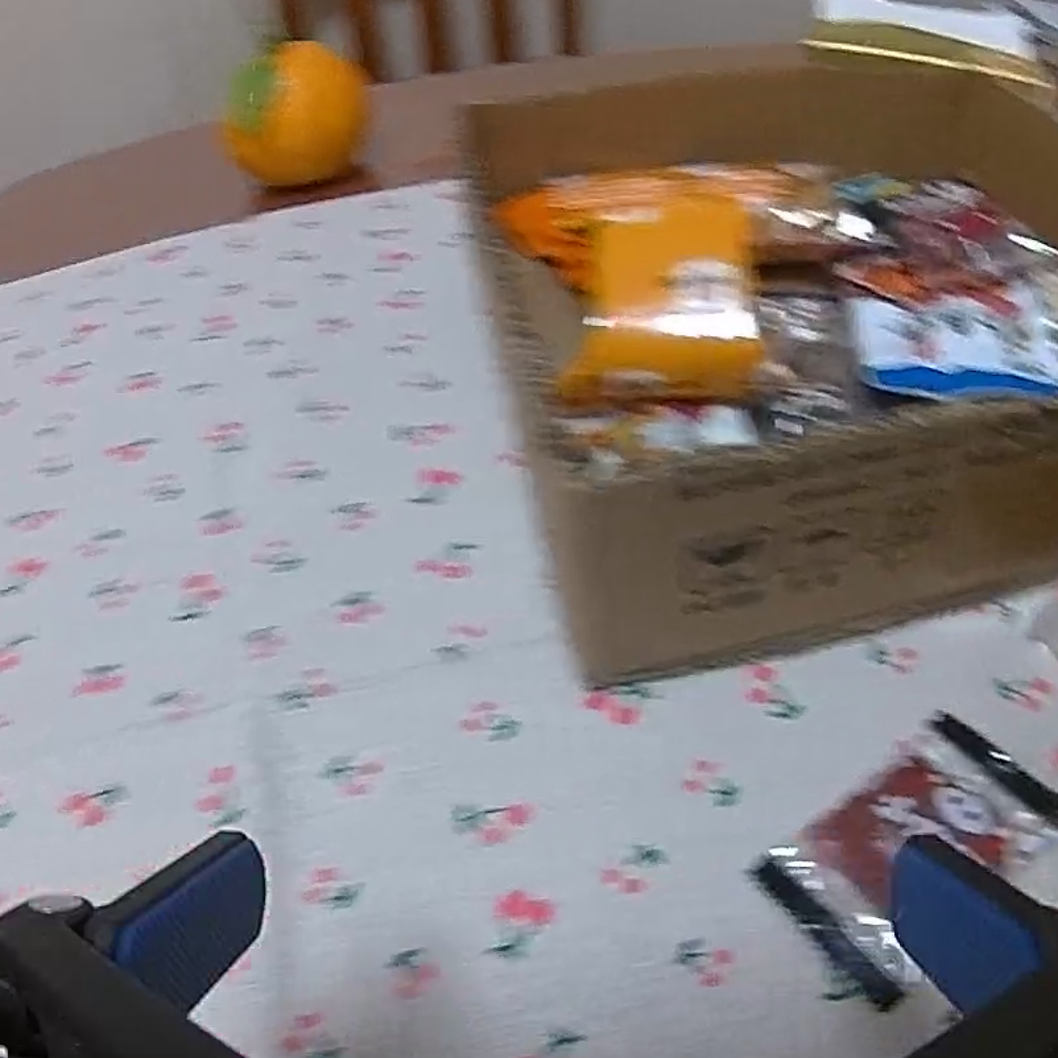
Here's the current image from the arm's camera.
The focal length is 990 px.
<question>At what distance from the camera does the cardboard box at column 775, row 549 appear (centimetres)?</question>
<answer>23.4 centimetres or so.</answer>
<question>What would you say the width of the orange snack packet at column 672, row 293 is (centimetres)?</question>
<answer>roughly 5.0 centimetres</answer>
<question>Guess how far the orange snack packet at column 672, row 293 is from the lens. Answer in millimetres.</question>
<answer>Somewhere near 278 millimetres.</answer>
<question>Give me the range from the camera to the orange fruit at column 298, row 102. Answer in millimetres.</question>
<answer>It's 433 millimetres away.</answer>
